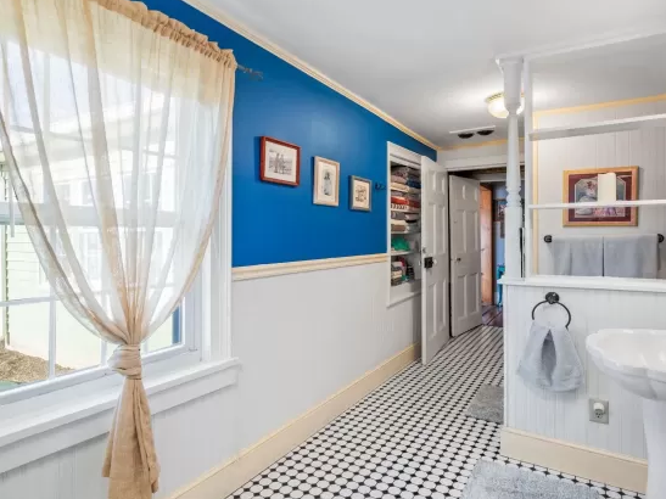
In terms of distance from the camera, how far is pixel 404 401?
3.02m

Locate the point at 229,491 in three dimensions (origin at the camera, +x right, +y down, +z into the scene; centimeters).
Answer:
(-48, 112, 196)

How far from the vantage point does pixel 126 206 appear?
145 centimetres

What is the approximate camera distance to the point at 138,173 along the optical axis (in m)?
1.48

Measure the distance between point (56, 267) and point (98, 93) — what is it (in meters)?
0.57

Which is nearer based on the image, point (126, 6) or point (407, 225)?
point (126, 6)

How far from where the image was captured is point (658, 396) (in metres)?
1.22

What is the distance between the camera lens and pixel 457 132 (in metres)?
3.81

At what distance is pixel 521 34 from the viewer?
205 centimetres

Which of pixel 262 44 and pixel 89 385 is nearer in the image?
pixel 89 385

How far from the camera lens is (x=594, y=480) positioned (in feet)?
6.62

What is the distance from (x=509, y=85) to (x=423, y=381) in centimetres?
231

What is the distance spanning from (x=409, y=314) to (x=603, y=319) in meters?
2.06

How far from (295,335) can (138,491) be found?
3.79 ft

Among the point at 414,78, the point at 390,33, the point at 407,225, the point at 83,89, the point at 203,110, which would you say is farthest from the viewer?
the point at 407,225

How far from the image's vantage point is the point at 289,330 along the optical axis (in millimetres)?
2393

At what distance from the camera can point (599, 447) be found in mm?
2031

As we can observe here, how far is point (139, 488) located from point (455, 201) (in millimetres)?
4043

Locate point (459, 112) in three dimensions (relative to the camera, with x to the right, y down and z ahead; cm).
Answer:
(103, -111, 332)

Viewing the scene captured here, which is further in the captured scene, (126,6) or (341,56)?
(341,56)

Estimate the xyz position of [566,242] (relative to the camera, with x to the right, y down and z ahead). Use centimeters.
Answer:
(175, -5, 307)

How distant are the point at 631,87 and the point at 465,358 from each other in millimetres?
2590

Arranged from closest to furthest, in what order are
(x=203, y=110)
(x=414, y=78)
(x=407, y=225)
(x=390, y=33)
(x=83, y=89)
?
(x=83, y=89) < (x=203, y=110) < (x=390, y=33) < (x=414, y=78) < (x=407, y=225)
